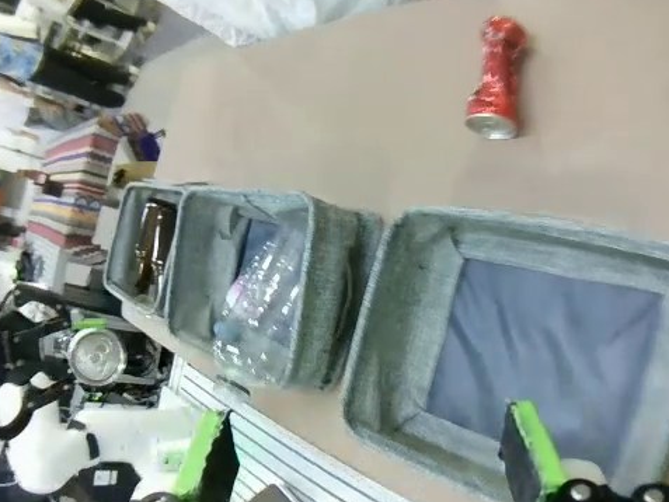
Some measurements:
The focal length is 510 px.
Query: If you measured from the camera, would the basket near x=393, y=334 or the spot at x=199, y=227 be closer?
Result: The basket near x=393, y=334.
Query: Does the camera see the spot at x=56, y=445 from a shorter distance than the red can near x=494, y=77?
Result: No.
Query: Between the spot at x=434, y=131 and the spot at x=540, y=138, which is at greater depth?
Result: The spot at x=434, y=131.
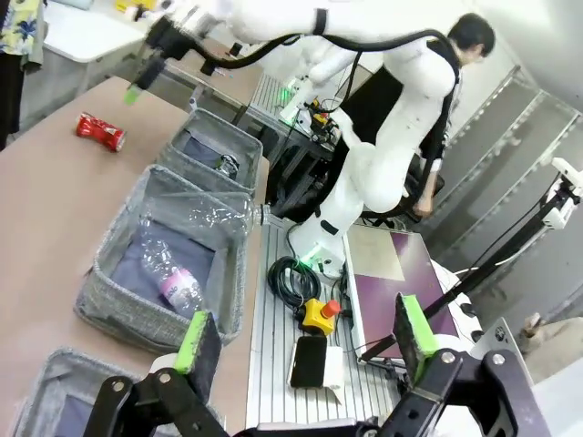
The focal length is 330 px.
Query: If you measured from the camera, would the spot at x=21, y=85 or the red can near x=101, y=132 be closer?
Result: The red can near x=101, y=132.
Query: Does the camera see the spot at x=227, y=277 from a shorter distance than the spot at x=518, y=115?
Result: Yes.
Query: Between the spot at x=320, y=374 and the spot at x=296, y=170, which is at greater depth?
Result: The spot at x=296, y=170.
